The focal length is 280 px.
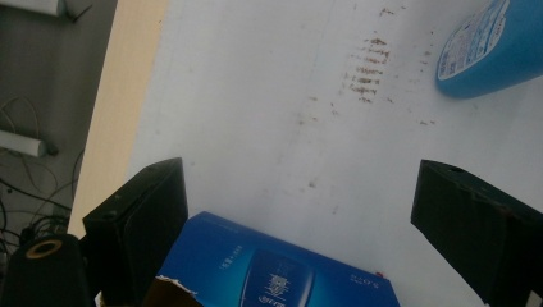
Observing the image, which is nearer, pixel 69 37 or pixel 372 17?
pixel 372 17

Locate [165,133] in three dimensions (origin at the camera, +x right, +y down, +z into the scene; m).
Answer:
(-0.139, -0.026, 0.368)

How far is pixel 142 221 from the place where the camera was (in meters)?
0.07

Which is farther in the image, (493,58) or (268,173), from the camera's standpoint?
(268,173)

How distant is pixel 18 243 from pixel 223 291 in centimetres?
162.0

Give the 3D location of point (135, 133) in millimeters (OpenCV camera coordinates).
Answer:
(-186, -27, 381)

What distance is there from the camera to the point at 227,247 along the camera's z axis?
11.36 inches

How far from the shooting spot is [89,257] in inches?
2.46

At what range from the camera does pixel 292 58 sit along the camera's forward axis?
33.0 centimetres

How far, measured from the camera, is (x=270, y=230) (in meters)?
0.35

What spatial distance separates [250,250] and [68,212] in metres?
1.31

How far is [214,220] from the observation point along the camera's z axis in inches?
13.67

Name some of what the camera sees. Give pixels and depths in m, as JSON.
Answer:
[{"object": "blue bottle", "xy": [493, 50], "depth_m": 0.201}, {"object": "blue cardboard box", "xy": [275, 269], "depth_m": 0.274}]

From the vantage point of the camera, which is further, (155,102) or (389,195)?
(155,102)

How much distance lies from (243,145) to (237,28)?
0.14 m

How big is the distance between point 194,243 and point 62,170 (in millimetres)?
1276

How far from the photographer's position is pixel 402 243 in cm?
32.2

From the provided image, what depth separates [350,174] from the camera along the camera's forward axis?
327mm
